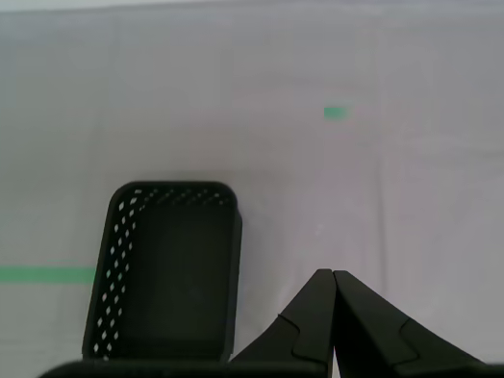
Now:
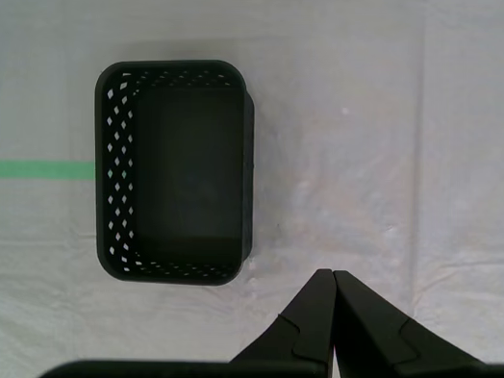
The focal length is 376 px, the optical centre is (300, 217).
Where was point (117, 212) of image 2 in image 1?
[108, 310]
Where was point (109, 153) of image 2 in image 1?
[110, 255]
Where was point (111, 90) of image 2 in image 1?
[122, 203]
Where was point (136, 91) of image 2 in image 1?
[142, 207]
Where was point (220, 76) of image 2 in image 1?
[216, 195]
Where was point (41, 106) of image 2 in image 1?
[55, 218]
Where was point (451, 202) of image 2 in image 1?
[416, 304]
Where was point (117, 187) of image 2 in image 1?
[112, 287]
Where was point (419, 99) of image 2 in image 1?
[381, 217]
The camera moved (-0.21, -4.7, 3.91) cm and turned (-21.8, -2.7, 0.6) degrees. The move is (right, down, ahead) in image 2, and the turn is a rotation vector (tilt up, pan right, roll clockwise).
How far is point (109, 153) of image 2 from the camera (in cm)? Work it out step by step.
Match in image 1: (110, 255)
Lens distortion: small
With the camera's turn undone = (110, 255) rotated by (21.8, 2.7, -0.6) degrees = (126, 112)
Disparity in y = 112 - 153 = -41 px
Pixels from centre = 112 - 217 = -105 px
Depth = (focal length * move down - pixels from centre * move ahead) / disparity = (376 * (-4.7) - (-105) * 3.91) / (-41) = (-1767.2 - (-410.55)) / (-41) = -1356.65 / (-41) = 33.1 cm
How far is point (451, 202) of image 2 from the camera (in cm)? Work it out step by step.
Match in image 1: (416, 304)
Lens distortion: small
With the camera's turn undone = (416, 304) rotated by (21.8, 2.7, -0.6) degrees = (434, 158)
Disparity in y = 158 - 202 = -44 px
Pixels from centre = 158 - 217 = -59 px
Depth = (focal length * move down - pixels from centre * move ahead) / disparity = (376 * (-4.7) - (-59) * 3.91) / (-44) = (-1767.2 - (-230.69)) / (-44) = -1536.51 / (-44) = 34.9 cm
